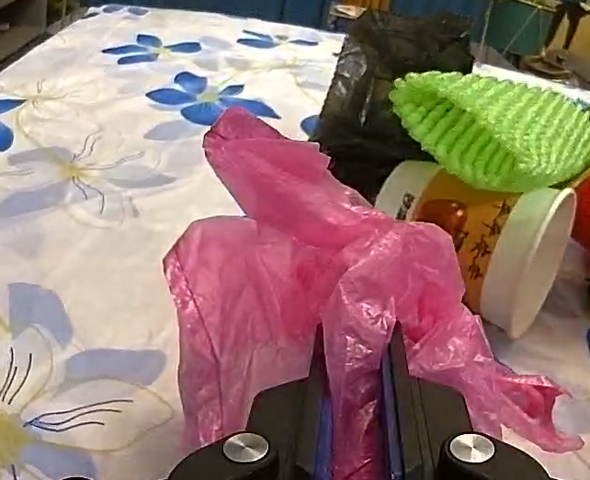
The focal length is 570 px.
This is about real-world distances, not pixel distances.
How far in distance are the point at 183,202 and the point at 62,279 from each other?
0.088 m

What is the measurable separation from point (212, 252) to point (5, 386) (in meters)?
0.112

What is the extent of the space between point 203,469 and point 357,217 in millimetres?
76

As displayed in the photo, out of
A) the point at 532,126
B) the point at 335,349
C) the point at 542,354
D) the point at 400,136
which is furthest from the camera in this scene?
the point at 400,136

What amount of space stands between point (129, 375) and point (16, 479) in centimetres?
6.1

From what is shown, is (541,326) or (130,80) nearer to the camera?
(541,326)

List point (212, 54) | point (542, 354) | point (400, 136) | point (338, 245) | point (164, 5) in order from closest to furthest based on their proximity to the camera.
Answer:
1. point (338, 245)
2. point (542, 354)
3. point (400, 136)
4. point (212, 54)
5. point (164, 5)

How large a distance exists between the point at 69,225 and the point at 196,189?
0.078 m

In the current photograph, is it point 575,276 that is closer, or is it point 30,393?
point 30,393

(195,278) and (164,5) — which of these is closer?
(195,278)

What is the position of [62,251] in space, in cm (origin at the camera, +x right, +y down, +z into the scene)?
(-11.1, 0.7, 25.1)

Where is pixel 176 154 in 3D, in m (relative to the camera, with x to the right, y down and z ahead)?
(-0.075, -0.053, 0.347)

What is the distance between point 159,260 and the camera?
10.15 inches

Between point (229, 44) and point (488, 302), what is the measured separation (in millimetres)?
442

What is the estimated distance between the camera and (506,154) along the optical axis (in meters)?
0.192

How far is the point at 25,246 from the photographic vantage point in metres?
0.249

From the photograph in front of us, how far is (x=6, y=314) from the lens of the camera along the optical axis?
0.211m

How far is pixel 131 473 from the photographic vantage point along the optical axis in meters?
0.166

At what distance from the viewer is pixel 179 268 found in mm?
137

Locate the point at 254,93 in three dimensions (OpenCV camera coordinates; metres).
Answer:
(-0.036, -0.122, 0.459)

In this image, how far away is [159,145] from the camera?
35.3cm

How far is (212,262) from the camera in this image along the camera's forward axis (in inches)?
5.24

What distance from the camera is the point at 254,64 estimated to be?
1.731 feet
